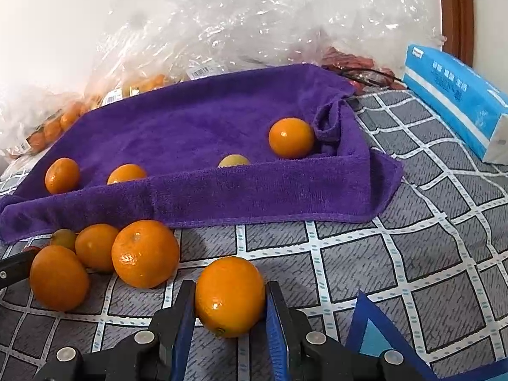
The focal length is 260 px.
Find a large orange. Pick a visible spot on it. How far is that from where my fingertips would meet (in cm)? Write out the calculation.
Where the fingertips would meet: at (232, 294), depth ~ 12.9 cm
Large orange: at (231, 288), depth ~ 10.2 cm
Ahead = object depth - fingertip depth = 10.2 - 12.9 = -2.7 cm
Right of the fingertips ~ -0.1 cm
Down from the fingertips ~ -1.0 cm
Distance = sqrt(ahead**2 + right**2 + down**2) = sqrt((-2.7)**2 + (-0.1)**2 + (-1.0)**2) = 2.9 cm
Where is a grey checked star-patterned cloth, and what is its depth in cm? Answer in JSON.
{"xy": [453, 267], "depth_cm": 10.1}
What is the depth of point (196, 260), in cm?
15.7
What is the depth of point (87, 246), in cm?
14.9
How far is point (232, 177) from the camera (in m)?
0.15
